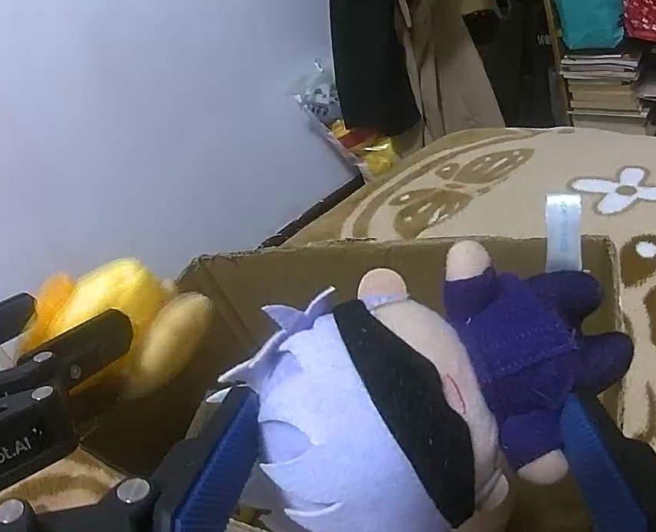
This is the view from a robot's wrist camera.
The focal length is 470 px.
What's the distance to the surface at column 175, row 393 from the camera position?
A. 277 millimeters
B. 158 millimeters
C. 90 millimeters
A
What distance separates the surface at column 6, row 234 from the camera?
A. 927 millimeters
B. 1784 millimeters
A
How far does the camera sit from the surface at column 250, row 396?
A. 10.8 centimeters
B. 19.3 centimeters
A
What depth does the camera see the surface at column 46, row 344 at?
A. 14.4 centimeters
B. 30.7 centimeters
A
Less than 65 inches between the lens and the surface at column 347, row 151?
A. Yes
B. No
A
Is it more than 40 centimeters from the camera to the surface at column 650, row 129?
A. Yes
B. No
A
